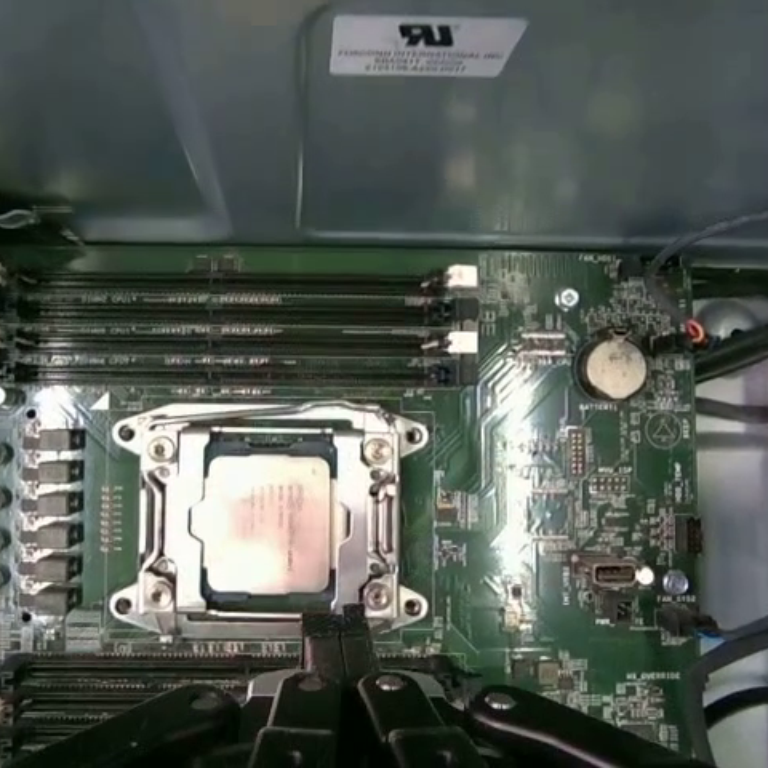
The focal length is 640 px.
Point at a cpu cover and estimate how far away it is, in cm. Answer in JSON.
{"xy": [162, 530], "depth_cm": 20.2}
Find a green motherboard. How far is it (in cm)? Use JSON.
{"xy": [543, 482], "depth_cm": 21.0}
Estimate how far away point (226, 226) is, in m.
0.199
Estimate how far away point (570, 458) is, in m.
0.210
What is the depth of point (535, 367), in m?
0.212
